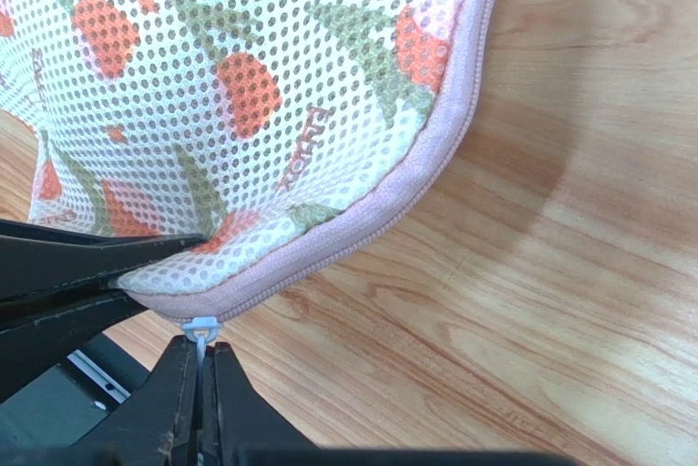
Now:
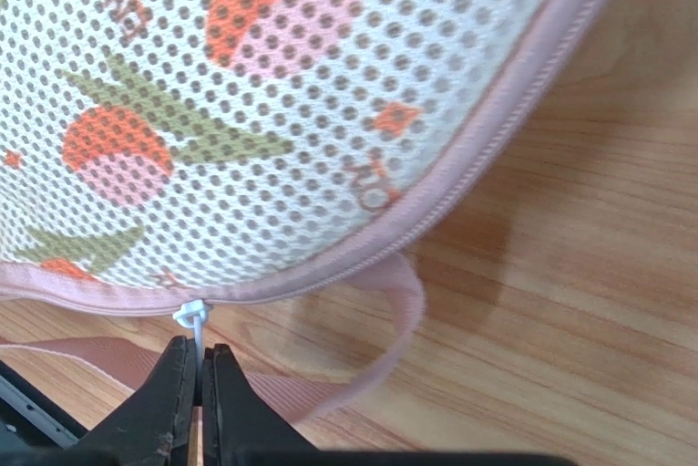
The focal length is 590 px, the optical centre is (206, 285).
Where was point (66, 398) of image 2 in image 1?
hidden
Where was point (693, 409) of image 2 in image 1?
out of view
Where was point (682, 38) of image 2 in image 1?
out of view
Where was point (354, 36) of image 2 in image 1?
out of view
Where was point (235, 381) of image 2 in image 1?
on the gripper
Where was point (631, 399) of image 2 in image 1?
out of view
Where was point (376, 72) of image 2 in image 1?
out of view
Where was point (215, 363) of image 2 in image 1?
on the gripper
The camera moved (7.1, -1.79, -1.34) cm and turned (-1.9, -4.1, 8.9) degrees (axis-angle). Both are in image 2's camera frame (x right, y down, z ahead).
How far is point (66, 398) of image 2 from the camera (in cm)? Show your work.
Match in image 1: hidden, so can't triangulate
Depth by eye ~ 24.5 cm
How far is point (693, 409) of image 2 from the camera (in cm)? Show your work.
Match in image 1: out of view, so can't triangulate
Depth by eye ~ 11.4 cm
